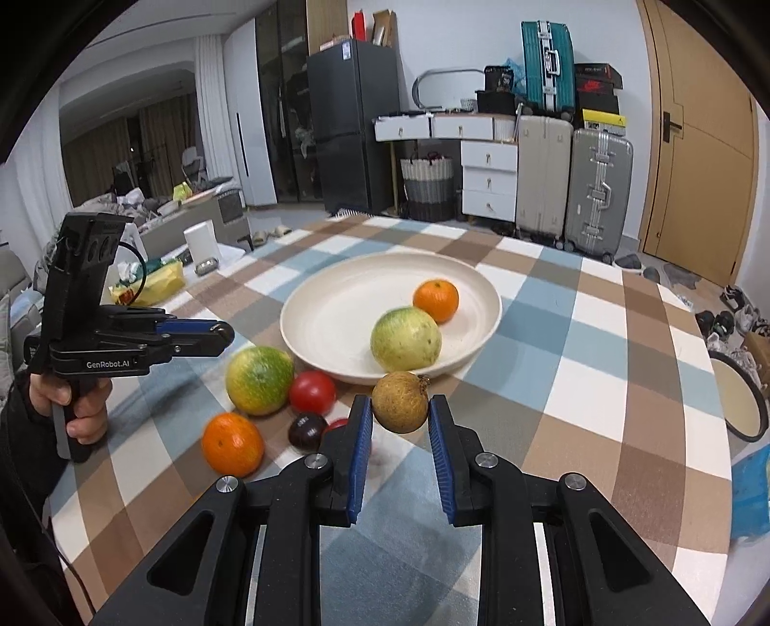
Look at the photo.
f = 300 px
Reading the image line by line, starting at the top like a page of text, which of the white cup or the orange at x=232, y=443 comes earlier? The white cup.
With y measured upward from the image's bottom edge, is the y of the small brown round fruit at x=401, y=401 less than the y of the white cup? Yes.
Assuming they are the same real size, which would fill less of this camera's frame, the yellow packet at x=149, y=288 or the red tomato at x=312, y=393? The yellow packet.
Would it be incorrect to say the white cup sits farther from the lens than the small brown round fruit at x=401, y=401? No.
